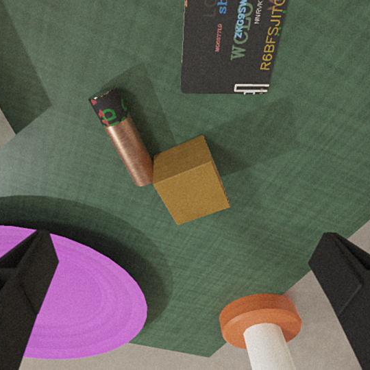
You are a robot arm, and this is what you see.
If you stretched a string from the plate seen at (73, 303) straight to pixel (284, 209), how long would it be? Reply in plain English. The distance of the plate seen at (73, 303) from pixel (284, 209) is about 0.240 m.
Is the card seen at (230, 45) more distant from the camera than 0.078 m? Yes.
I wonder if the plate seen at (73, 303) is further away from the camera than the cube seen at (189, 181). Yes.
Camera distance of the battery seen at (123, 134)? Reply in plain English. Looking through the camera, the battery seen at (123, 134) is about 0.154 m away.
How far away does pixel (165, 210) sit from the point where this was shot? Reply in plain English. The depth of pixel (165, 210) is 0.214 m.
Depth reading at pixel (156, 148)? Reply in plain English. Looking through the camera, pixel (156, 148) is about 0.181 m away.
